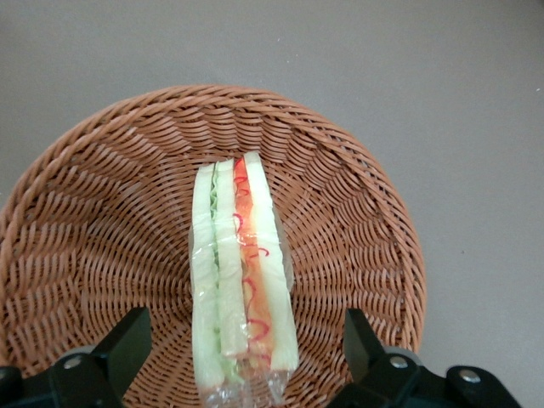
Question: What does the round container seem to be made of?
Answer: It seems to be made of woven wicker or a similar material.

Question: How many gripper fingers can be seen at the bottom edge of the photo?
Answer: Two gripper fingers can be seen.

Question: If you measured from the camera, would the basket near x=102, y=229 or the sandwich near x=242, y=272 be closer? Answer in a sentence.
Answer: Between the basket near x=102, y=229 and the sandwich near x=242, y=272, the one closer to the camera is the sandwich.

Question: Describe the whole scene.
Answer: A wrapped sandwich with white bread and green and red-orange fillings lies in a round brown woven basket. The basket sits on a plain grey surface. Two black gripper fingers reach in from the bottom of the view.

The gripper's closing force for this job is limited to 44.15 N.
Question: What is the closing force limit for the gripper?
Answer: The closing force limit is 44.15 N.

